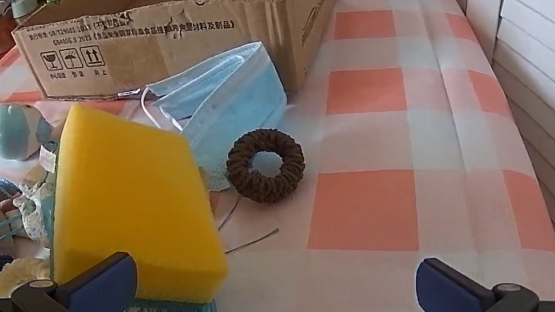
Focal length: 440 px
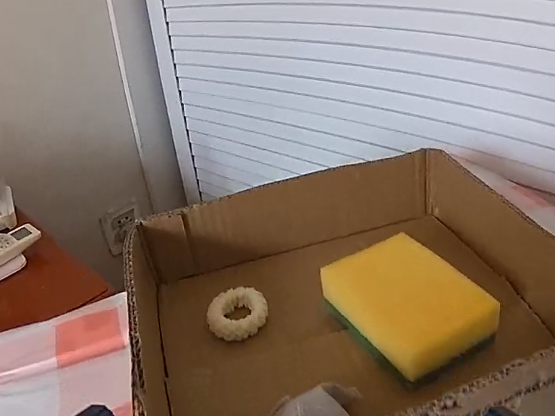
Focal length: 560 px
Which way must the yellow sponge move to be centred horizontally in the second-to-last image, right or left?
Right.
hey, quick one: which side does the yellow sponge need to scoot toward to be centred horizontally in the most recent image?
Left.
